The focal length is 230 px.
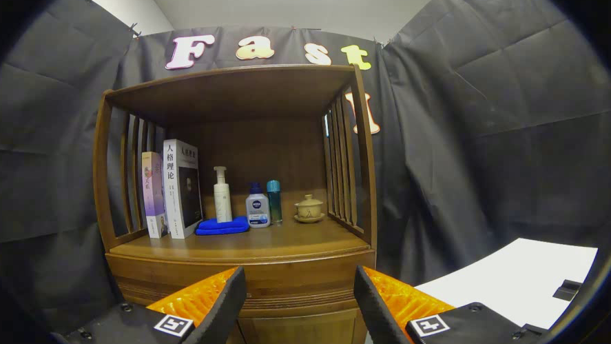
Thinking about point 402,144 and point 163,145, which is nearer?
point 163,145

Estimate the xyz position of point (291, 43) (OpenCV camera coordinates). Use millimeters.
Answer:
(-105, -1079, 1394)

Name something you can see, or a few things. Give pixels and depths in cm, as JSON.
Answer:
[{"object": "wooden cabinet", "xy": [244, 247], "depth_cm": 41.0}, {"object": "lidded cup", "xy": [310, 207], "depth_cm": 61.1}, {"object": "blue cloth", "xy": [222, 226], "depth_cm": 52.6}]

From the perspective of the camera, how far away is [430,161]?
1008mm

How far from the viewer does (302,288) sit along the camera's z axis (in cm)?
34.1

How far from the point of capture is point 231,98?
1.662 ft

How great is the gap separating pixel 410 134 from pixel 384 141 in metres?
0.173

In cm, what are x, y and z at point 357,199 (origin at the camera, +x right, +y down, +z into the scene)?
(11.4, 6.8, 48.0)

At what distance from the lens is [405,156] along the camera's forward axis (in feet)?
3.685

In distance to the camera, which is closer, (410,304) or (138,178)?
(410,304)

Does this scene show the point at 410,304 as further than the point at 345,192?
No

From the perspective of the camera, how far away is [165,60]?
1.015m

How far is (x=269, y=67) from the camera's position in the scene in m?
0.381

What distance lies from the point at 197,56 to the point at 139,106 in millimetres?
985

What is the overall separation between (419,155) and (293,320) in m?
1.042

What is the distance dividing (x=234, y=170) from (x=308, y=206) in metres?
0.281

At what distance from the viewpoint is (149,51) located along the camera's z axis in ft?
3.111

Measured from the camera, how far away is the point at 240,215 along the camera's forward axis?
694 millimetres
